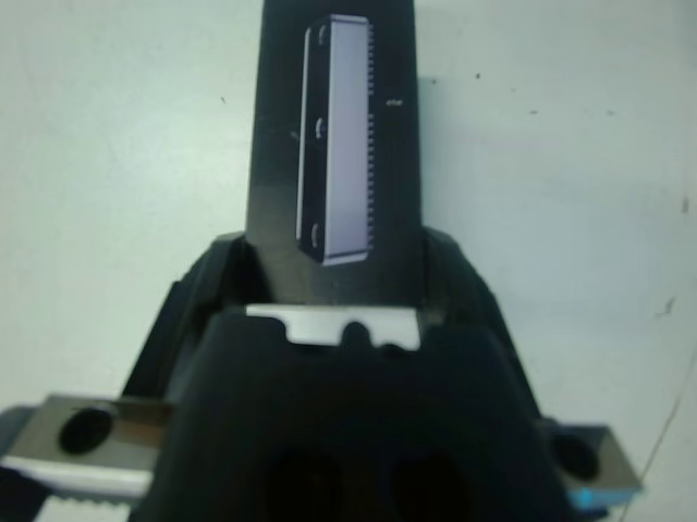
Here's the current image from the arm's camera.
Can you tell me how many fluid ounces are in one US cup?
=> 8 US fluid ounces
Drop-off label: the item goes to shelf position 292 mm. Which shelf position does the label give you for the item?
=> 292 mm
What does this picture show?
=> It shows a black gripper over a whitish surface, with a long black object bearing a picture of a pale toothed bar between its fingers.
Checking: how far is the point at <338, 140> from my camera right now? Give it in mm.
=> about 105 mm
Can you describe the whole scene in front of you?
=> I'm looking down past the dark parts of my gripper at a whitish surface with a few small dark marks and scratches. Between the fingers is a long black object with a picture of a pale, bar-shaped item with a toothed edge on it. Metal blocks with dark round holes show on both sides of the gripper.
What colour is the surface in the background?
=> Whitish, with a slight green-grey tint
